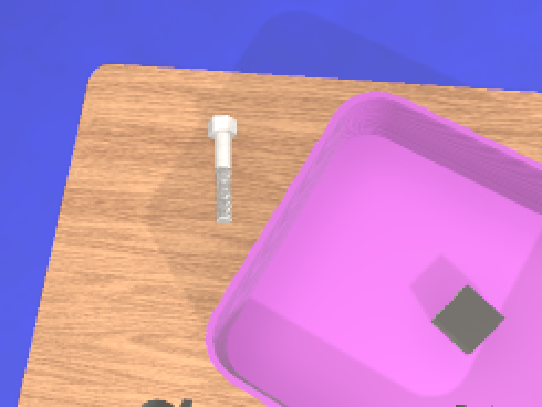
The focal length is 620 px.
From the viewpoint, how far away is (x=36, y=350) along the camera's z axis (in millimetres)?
424

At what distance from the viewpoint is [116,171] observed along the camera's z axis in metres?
0.461

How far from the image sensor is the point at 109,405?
0.409m

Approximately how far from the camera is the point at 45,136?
1.564ft

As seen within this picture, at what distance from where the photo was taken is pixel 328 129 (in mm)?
393

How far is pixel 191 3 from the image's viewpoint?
50.3 centimetres

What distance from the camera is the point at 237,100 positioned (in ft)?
1.548

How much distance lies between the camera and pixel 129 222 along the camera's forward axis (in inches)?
17.64
